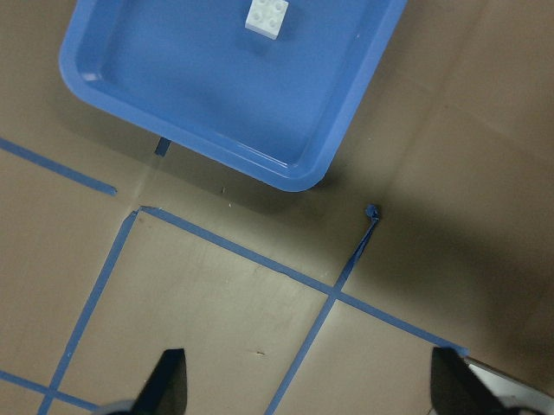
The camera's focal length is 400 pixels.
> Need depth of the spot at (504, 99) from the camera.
approximately 43.8cm
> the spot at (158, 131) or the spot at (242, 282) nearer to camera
the spot at (158, 131)
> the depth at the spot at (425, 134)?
approximately 43.6cm
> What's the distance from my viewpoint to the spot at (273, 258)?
approximately 44.4cm
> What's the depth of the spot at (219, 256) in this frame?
approximately 43.7cm
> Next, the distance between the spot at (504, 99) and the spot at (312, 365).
approximately 37.1cm
